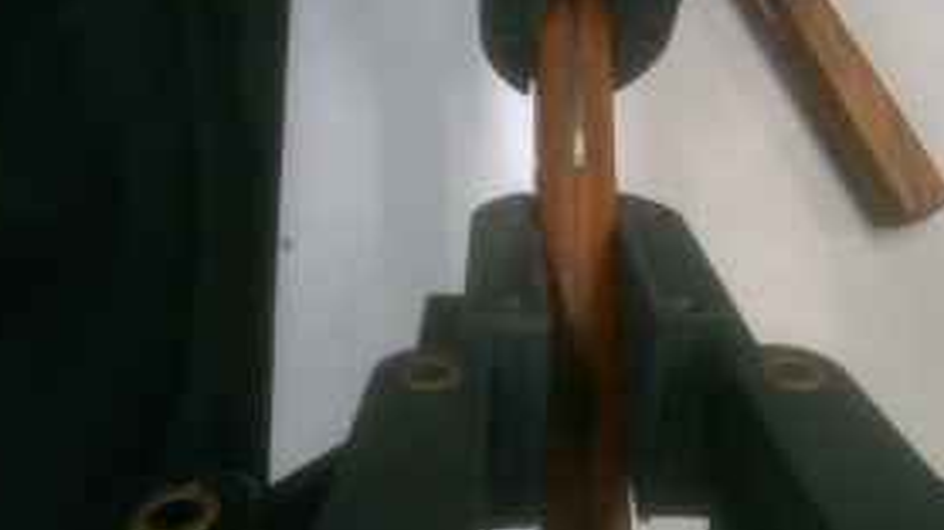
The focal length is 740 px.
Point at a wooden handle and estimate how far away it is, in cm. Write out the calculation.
Location: (894, 168)
Endpoints: (798, 66), (847, 35)
Size in pixels = sqrt((847 - 798)^2 + (66 - 35)^2) = 58 px
Real size: about 1.4 cm
Distance = focal length * real size / size in pixels = 740 * 1.4 / 58 = 17.9 cm
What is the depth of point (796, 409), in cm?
6.1
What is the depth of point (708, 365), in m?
0.069
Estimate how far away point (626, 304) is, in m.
0.081
